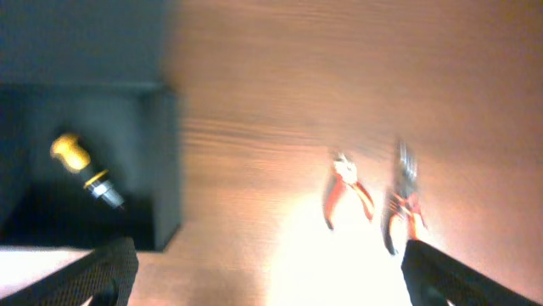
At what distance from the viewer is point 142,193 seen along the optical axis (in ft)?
1.24

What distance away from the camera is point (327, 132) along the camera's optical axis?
379 mm

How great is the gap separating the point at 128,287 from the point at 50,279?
0.104 feet

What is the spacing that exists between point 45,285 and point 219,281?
1.227 feet

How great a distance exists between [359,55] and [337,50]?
0.101 feet

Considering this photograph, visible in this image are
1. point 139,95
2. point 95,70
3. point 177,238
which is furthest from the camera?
point 177,238

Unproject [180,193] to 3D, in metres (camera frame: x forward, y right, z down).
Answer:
(0.377, -0.122, 0.057)

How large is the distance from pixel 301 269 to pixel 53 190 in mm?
362

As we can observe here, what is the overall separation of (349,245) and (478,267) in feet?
0.69

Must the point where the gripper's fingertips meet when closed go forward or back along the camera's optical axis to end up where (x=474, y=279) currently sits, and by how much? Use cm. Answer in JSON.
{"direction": "back", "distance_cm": 2.9}

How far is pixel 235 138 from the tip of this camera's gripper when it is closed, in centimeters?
28.8

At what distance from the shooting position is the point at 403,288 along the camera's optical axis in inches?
16.37

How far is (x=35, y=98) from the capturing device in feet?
1.16

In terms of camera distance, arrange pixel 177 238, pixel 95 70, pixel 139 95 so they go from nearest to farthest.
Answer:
1. pixel 95 70
2. pixel 139 95
3. pixel 177 238

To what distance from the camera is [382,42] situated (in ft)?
1.21

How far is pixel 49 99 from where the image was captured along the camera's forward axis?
0.35m

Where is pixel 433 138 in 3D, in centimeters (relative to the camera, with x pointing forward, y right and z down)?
(38.8, 23.3, -1.8)

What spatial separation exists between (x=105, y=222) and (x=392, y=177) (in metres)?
0.41

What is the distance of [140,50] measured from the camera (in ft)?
0.95

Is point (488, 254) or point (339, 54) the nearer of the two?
point (339, 54)

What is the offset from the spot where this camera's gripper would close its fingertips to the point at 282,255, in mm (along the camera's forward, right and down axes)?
(305, 21, 115)

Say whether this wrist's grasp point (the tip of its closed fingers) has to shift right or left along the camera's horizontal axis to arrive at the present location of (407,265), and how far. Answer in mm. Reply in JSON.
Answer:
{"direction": "right", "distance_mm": 47}

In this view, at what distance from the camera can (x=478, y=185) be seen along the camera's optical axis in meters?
0.40

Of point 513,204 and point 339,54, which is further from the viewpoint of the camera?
point 513,204

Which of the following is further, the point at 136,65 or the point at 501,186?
the point at 501,186

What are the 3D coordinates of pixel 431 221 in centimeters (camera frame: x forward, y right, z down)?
(40.3, 24.0, 10.2)

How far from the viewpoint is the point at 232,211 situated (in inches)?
15.23
